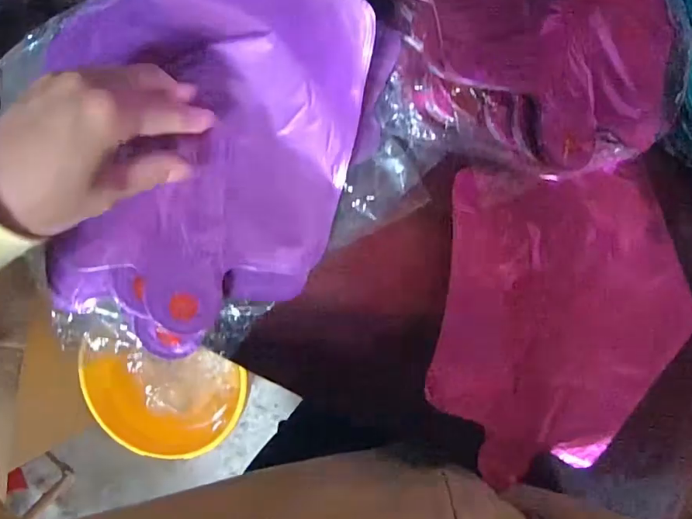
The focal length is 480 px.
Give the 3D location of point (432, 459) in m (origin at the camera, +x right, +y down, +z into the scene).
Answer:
(0.062, 0.142, 0.312)

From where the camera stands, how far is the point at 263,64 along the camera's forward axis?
26.6 cm

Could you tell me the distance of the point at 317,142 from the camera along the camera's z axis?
26.9 centimetres

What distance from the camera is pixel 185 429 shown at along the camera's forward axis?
690 mm

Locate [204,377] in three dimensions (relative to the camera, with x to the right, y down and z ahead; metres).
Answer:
(-0.231, 0.197, 0.743)

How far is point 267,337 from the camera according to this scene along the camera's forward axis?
0.32 m

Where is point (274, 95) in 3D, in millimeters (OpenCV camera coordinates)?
(-42, -96, 267)

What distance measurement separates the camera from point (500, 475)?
0.31m

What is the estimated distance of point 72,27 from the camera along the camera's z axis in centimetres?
28.3

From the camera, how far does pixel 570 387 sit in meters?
0.32

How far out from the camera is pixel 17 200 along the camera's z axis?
155 millimetres

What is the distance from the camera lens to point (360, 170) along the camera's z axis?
11.89 inches
